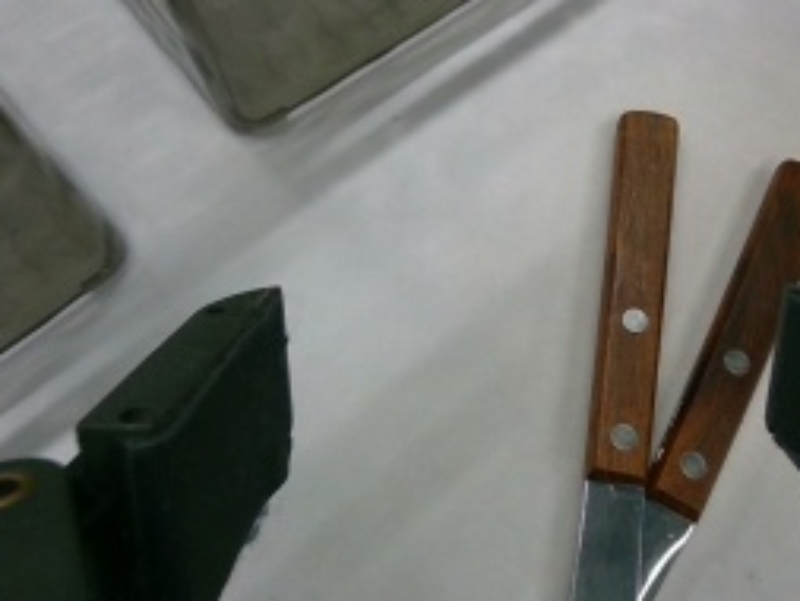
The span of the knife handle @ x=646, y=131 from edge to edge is 1.4 cm.
